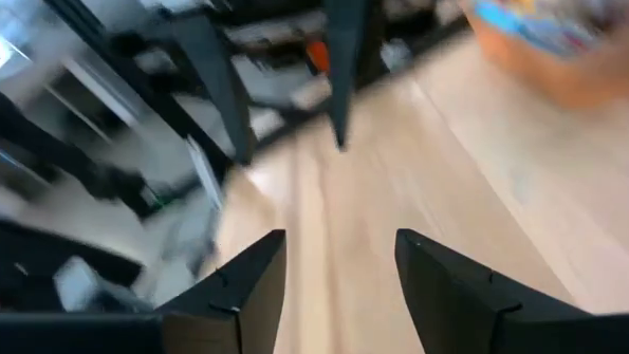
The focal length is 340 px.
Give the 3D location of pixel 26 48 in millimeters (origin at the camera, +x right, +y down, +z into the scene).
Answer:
(-3654, -1638, 4232)

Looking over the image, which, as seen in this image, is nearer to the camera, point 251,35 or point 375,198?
point 251,35

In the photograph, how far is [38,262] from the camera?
1071 millimetres

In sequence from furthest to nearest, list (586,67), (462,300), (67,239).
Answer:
1. (67,239)
2. (586,67)
3. (462,300)

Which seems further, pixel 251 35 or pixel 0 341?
pixel 251 35

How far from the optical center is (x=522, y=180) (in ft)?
1.089

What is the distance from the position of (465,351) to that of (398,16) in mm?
184

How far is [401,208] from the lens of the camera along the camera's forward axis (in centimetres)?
39.5

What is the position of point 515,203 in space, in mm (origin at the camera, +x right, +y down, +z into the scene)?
(187, 25, 319)

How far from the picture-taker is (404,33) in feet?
0.706

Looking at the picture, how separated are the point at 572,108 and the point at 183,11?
0.382 m

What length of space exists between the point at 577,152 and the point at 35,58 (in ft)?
18.953

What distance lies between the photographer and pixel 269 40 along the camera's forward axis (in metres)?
0.192

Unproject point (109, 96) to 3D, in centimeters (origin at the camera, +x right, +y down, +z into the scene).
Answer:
(-297.4, -116.3, 485.9)

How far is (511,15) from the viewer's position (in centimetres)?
33.8

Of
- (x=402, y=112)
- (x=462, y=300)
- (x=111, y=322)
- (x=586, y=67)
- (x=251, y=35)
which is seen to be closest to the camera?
(x=111, y=322)

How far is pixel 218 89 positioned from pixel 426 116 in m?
0.386

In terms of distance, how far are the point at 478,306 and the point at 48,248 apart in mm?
1409

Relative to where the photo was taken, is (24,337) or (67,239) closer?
(24,337)

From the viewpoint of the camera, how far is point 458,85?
0.504 meters

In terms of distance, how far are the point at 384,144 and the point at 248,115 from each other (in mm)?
352

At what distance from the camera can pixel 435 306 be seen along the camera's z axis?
0.080 meters

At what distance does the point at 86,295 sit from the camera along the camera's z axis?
3.026 feet
